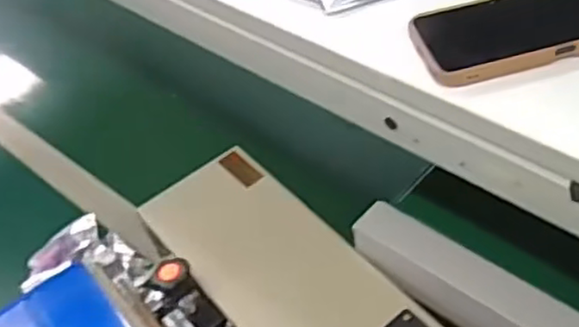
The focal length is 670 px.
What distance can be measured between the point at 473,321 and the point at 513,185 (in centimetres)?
21.0

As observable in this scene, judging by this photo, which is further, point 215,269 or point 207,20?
point 215,269

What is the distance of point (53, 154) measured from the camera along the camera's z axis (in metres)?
1.243

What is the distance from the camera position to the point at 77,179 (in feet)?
3.918

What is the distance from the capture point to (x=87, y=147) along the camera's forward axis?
139.4 cm

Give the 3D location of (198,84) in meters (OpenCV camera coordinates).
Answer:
(-0.161, -0.146, 1.293)

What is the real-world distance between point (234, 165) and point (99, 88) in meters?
0.681

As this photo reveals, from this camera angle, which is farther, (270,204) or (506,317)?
(270,204)

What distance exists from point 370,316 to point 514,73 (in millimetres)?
278

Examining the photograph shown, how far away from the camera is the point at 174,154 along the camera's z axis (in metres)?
1.334

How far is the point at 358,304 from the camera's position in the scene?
24.30 inches

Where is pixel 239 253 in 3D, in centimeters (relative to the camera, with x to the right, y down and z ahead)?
(-4.7, 9.0, 70.2)

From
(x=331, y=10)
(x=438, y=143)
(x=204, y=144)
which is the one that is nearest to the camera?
(x=438, y=143)

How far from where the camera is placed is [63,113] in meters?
1.402

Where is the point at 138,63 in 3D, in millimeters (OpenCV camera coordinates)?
(-275, -190, 1331)

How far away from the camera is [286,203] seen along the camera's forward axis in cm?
72.8

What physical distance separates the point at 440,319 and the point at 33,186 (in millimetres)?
829

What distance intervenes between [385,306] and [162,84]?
826mm

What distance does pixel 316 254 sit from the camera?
2.211 ft

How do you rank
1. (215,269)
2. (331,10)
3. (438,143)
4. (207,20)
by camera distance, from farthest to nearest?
(215,269), (207,20), (331,10), (438,143)

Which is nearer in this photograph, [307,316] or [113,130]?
[307,316]

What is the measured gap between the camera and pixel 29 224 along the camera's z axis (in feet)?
3.930

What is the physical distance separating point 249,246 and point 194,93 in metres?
0.645
